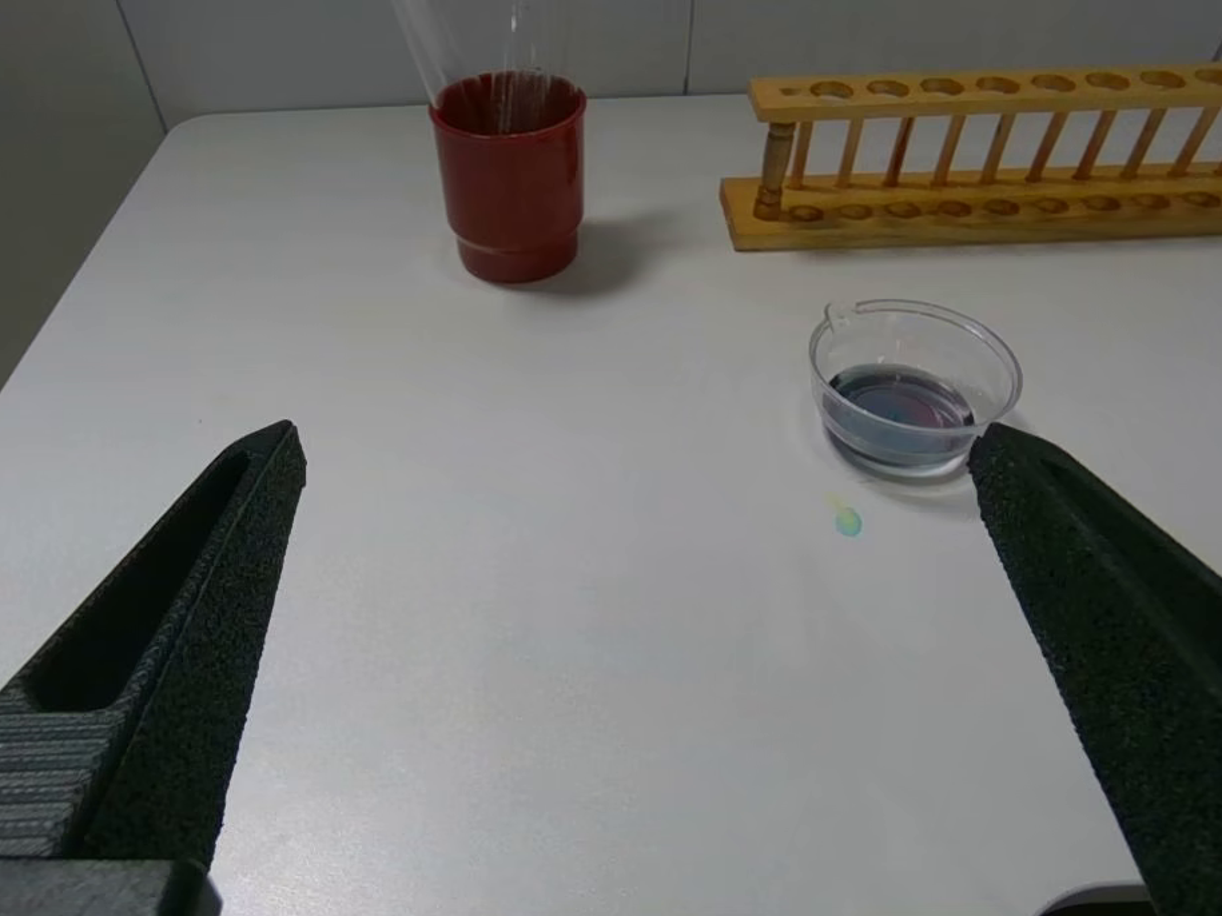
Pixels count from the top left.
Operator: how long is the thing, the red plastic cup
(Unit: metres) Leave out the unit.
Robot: 0.112
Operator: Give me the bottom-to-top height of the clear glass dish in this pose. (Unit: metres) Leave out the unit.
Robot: 0.031
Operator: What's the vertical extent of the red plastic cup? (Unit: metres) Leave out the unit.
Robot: 0.087
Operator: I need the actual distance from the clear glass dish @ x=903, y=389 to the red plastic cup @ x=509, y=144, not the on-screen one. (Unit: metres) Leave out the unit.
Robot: 0.226
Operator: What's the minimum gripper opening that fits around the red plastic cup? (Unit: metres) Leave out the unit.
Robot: 0.073
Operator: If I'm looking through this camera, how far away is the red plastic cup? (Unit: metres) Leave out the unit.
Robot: 0.423
